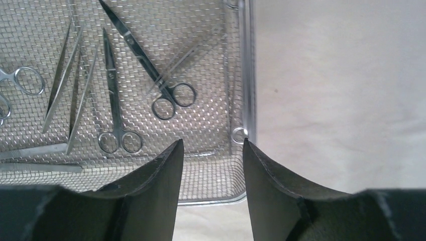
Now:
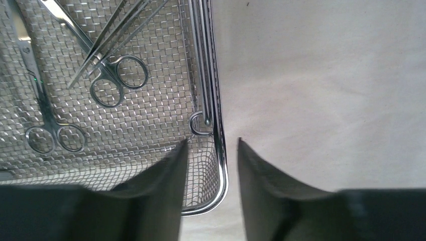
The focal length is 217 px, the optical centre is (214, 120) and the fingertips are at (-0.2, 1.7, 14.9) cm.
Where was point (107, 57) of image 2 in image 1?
[167, 82]
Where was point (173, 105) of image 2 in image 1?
[211, 120]
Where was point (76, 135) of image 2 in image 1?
[135, 140]
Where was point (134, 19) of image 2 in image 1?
[190, 57]
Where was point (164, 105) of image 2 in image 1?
[205, 120]
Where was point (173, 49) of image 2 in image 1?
[216, 79]
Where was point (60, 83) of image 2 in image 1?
[129, 100]
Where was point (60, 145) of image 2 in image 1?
[122, 147]
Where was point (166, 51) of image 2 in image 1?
[210, 80]
